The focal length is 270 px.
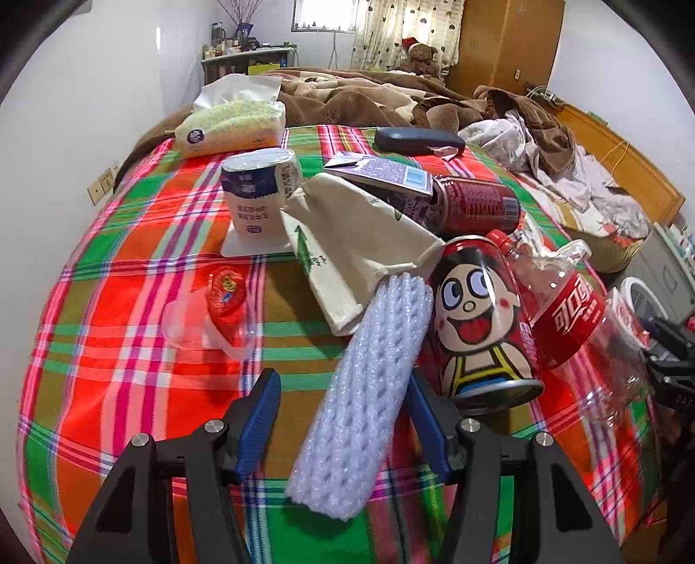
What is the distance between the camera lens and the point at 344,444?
7.9 centimetres

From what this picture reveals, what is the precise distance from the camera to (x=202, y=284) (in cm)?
15.3

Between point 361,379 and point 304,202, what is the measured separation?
109 mm

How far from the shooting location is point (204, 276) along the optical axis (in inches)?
6.17

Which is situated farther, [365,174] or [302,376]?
[365,174]

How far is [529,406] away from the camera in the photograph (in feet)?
0.406

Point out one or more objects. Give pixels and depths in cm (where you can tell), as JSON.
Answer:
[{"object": "clear cola bottle", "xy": [577, 326]}, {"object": "cartoon-face can", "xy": [473, 321], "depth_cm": 10.3}, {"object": "beige paper bag", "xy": [360, 234], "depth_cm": 14.4}, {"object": "white foam net sleeve", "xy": [360, 390]}, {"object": "tissue pack", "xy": [234, 121], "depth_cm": 24.8}, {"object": "plaid cloth", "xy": [130, 303], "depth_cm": 13.7}]

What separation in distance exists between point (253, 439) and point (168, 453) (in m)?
0.030

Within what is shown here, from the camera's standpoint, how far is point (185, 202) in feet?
0.677

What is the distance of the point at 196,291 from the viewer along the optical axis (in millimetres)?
150

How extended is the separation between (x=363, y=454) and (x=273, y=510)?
5.6cm

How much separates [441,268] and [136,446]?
5.87 inches

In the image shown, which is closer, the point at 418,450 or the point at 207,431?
the point at 207,431

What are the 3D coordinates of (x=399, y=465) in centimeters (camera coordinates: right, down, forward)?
(2.5, 7.4, 10.6)

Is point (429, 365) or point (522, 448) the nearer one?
point (522, 448)

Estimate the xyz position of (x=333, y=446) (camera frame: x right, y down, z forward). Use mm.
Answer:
(-4, 46, 79)

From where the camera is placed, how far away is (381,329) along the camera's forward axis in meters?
0.107

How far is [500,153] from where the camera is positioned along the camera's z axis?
21.33 inches
